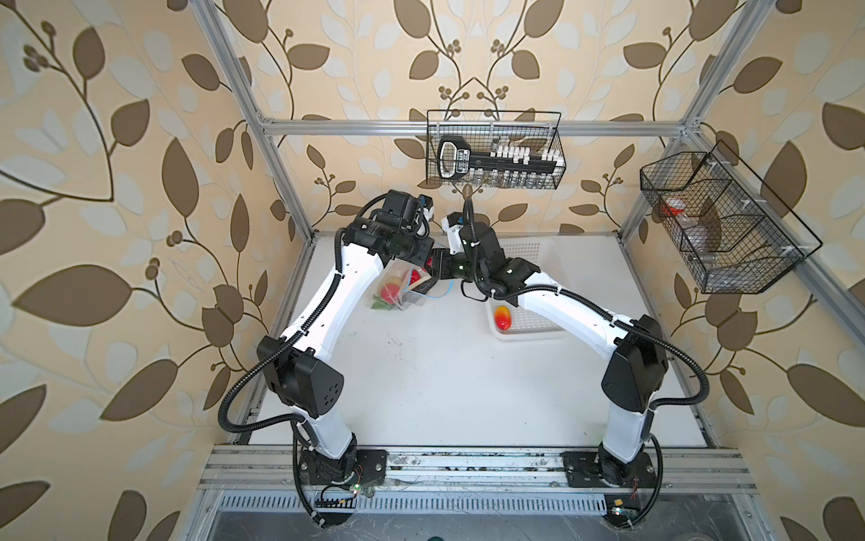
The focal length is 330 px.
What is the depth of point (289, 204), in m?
1.14
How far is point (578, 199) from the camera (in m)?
1.13
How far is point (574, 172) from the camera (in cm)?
105.7
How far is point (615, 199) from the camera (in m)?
1.13
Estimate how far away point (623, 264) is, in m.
1.14
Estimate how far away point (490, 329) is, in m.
0.87
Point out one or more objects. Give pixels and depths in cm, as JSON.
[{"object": "black tool in basket", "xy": [503, 167], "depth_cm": 84.4}, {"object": "red white item in basket", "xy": [675, 206], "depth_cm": 81.8}, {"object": "side wire basket", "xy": [707, 209], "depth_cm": 82.0}]
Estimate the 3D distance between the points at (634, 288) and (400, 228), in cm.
86.0
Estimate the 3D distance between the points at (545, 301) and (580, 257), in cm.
77.3
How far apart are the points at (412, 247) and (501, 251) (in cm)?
17.6
